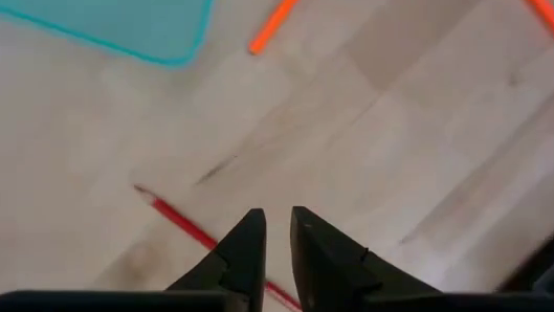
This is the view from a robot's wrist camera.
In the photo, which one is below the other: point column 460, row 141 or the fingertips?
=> the fingertips
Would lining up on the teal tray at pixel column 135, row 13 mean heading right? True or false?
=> false
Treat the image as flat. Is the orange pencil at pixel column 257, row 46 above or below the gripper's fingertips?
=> above
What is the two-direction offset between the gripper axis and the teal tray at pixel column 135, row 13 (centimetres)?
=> left 7.8 cm and up 7.3 cm
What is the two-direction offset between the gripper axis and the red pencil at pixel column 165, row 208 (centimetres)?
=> left 6.1 cm and down 5.5 cm
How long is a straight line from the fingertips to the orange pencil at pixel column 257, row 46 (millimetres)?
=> 159 mm
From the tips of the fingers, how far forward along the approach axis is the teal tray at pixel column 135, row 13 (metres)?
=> 0.145 m
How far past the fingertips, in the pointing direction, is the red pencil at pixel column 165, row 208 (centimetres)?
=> 11.5 cm
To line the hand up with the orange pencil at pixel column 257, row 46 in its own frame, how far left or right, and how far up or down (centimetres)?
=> right 0.3 cm and up 5.2 cm
